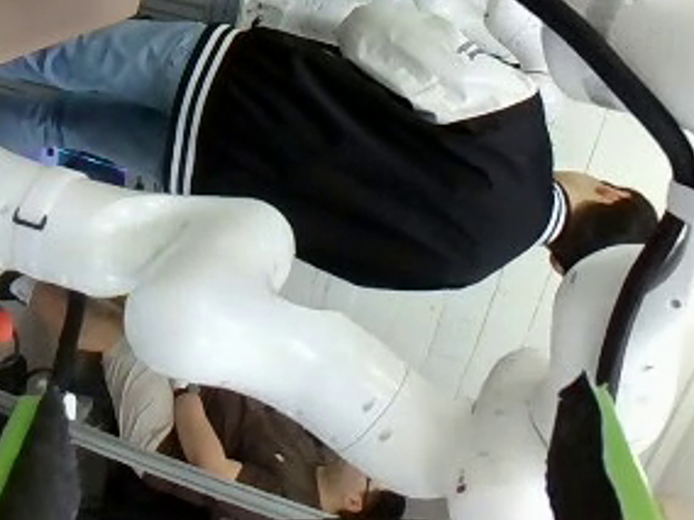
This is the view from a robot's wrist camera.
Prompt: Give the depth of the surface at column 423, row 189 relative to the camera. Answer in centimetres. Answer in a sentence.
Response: In camera coordinates, the surface at column 423, row 189 has a depth of 144.0 centimetres.

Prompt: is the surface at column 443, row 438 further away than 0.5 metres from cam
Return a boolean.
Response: True

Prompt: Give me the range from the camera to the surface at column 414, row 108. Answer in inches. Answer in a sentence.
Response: The distance from the camera to the surface at column 414, row 108 is 56.9 inches.

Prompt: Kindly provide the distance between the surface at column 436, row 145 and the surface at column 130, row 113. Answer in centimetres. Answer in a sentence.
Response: In the real scene, the surface at column 436, row 145 and the surface at column 130, row 113 are separated by 57.1 centimetres, point to point.

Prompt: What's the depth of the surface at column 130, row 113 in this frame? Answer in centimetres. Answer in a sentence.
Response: From the lens, the surface at column 130, row 113 is about 158.8 centimetres away.

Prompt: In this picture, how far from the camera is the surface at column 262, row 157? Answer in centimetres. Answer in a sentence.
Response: The surface at column 262, row 157 is at a depth of 146.0 centimetres.

